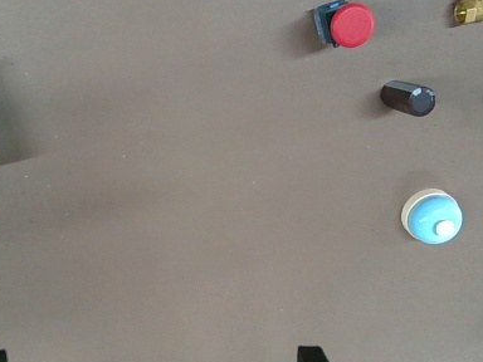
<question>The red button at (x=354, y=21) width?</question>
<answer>approx. 4.0 centimetres</answer>
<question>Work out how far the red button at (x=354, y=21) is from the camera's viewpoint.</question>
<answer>approx. 43.3 centimetres</answer>
